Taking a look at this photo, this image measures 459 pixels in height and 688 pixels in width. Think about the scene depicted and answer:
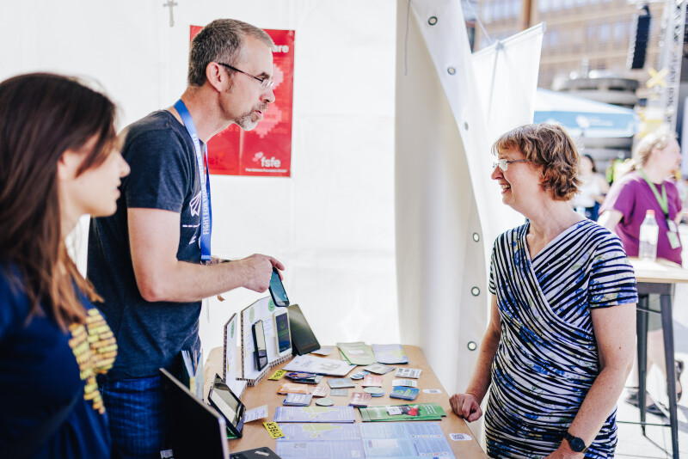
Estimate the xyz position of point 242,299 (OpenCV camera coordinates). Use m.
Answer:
(-0.47, 0.32, 2.33)

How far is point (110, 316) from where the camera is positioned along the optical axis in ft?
3.92

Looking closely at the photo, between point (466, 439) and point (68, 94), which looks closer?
point (68, 94)

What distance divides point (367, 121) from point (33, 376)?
1.79 metres

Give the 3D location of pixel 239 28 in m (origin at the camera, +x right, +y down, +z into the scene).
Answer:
(-0.29, -0.56, 1.41)

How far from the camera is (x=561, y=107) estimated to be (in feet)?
20.5

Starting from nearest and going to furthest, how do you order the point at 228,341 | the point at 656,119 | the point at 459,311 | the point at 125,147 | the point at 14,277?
the point at 14,277 < the point at 125,147 < the point at 228,341 < the point at 459,311 < the point at 656,119

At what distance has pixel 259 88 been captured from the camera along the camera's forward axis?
1.44 meters

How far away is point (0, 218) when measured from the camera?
0.69 metres

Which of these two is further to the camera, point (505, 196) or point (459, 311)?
point (459, 311)

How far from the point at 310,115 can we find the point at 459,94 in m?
0.68

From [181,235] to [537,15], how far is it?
5799cm

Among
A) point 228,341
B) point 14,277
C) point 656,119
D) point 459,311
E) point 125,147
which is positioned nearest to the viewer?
point 14,277

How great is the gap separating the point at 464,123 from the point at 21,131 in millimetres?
1539

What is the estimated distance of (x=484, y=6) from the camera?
56688 mm

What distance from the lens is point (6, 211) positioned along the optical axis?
691 millimetres

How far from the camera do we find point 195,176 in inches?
49.7

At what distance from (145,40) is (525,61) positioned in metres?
1.56

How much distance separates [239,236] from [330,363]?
29.6 inches

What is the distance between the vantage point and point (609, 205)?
3.53 meters

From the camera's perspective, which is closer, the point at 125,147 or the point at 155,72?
the point at 125,147

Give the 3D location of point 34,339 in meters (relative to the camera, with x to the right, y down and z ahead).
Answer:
(-0.43, 0.15, 0.70)

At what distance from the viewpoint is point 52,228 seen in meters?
0.72
